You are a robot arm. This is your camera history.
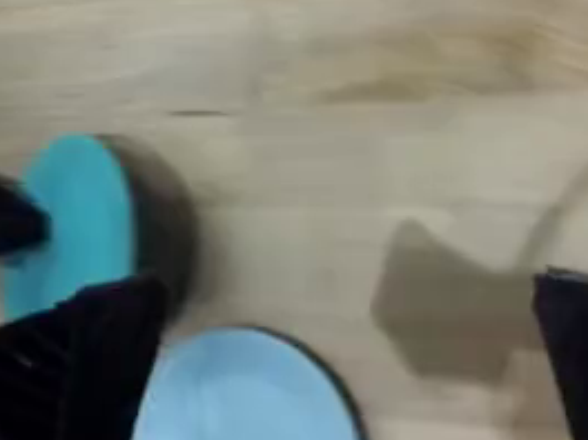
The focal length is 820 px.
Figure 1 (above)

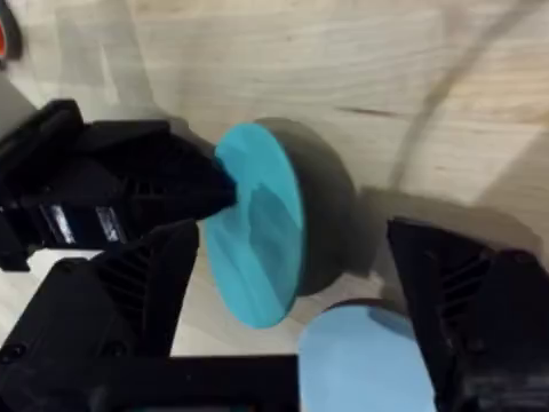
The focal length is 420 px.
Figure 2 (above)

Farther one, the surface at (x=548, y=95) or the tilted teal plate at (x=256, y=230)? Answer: tilted teal plate at (x=256, y=230)
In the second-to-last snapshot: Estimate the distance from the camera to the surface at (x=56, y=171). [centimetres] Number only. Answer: 40.2
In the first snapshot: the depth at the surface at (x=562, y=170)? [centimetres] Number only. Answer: 32.1
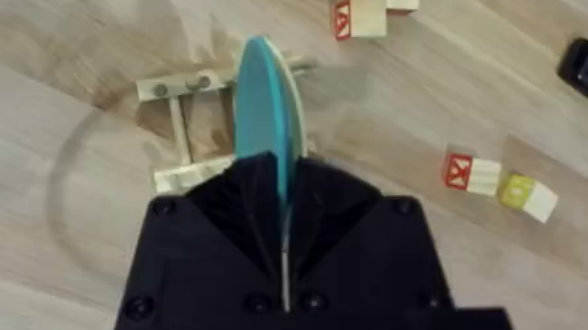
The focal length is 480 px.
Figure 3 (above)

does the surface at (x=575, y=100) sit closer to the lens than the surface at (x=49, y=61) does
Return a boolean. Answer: false
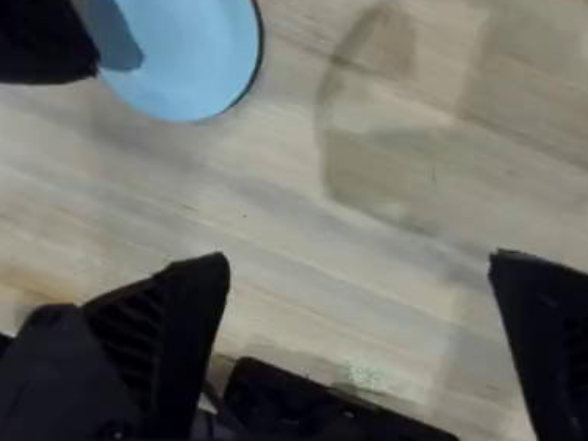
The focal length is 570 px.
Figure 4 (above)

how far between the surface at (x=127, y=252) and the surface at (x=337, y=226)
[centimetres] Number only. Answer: 16.6
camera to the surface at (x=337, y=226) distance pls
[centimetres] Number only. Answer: 41.9
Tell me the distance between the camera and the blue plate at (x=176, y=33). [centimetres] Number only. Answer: 38.6
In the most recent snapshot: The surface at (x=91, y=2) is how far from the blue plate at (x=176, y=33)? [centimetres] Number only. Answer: 5.6
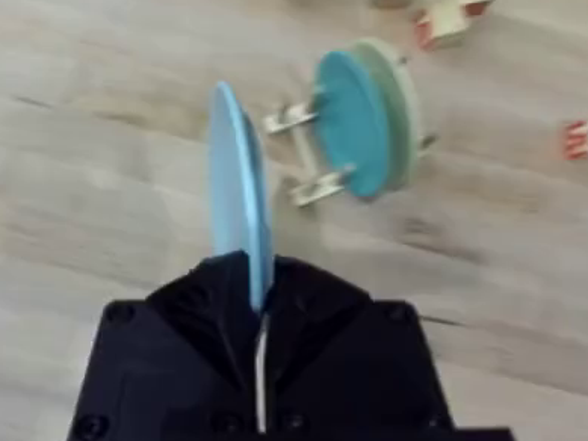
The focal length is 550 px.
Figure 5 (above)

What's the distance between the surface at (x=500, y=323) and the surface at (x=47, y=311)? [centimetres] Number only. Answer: 39.7
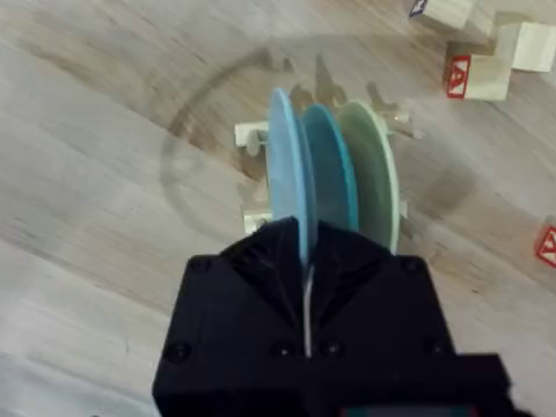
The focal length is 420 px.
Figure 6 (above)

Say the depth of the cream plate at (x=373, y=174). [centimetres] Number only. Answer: 22.8
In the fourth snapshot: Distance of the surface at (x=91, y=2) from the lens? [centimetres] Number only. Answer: 38.6
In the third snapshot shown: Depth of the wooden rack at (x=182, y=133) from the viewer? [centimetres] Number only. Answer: 35.6
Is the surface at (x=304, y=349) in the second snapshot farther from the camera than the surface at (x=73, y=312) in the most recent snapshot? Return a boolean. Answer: false
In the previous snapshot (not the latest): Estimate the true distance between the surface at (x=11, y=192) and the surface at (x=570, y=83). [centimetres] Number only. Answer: 51.4
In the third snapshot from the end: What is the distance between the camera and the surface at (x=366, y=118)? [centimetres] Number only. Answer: 38.6
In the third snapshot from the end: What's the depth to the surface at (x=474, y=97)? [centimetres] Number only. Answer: 36.7
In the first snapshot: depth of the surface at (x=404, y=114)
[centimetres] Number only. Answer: 34.7
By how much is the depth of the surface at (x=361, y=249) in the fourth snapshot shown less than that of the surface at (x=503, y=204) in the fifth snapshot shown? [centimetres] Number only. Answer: 9.1
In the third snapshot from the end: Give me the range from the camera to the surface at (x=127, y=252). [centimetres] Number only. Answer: 46.0
